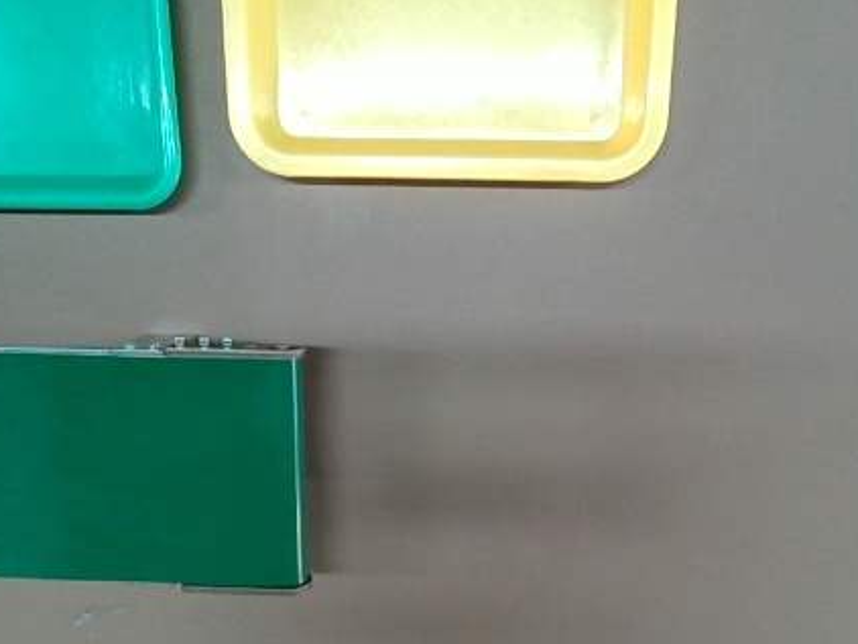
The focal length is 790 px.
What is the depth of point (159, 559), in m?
0.503
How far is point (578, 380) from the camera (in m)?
0.540
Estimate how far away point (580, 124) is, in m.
0.497
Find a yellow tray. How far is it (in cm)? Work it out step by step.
Location: (393, 53)
Endpoints: (226, 56), (671, 56)
Apparent size = 671 - 226 = 445 px
True size: about 26.5 cm
Depth = focal length * true size / apparent size = 790 * 26.5 / 445 = 47.0 cm
